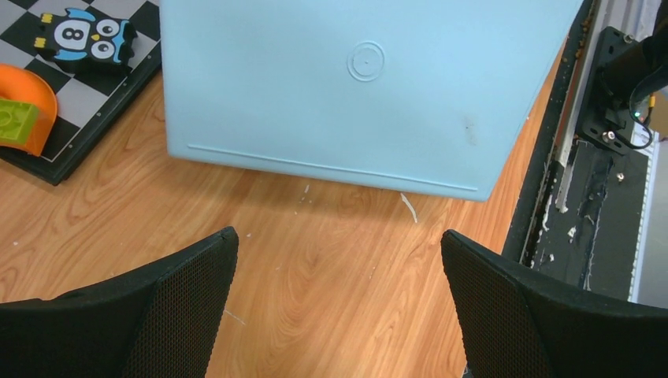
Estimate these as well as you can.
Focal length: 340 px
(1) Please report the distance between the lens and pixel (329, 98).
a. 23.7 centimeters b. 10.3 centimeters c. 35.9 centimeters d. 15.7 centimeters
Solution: a
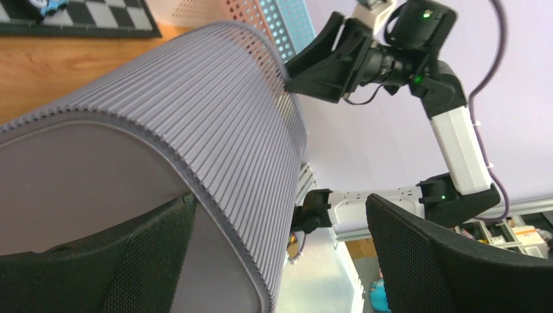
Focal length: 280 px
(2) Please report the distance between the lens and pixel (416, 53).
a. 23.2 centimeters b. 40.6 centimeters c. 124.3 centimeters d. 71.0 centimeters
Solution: b
